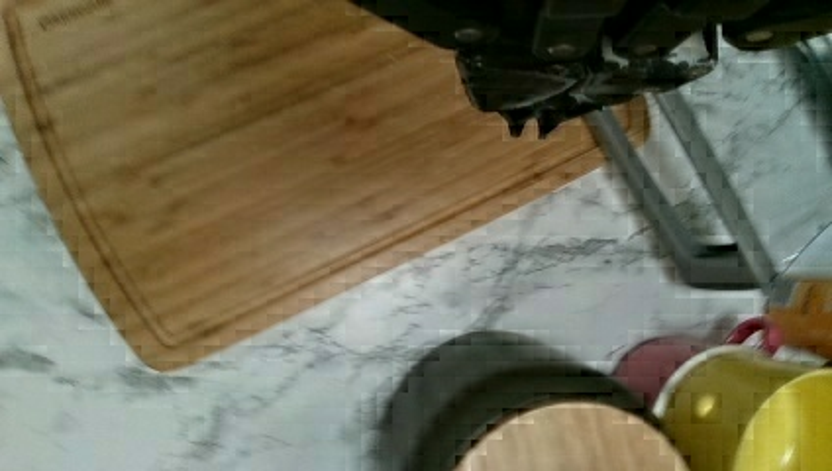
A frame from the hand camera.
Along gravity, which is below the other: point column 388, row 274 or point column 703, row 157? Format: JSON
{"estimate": "point column 388, row 274"}
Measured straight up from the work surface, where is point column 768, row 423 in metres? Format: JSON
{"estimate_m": 0.131}
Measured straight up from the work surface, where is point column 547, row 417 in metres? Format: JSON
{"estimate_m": 0.147}
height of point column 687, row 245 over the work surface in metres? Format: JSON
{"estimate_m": 0.040}
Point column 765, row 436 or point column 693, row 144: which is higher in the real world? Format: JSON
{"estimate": "point column 765, row 436"}
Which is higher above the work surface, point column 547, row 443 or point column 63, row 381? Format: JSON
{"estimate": "point column 547, row 443"}
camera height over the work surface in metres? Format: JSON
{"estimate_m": 0.443}
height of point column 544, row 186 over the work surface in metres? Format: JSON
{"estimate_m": 0.016}
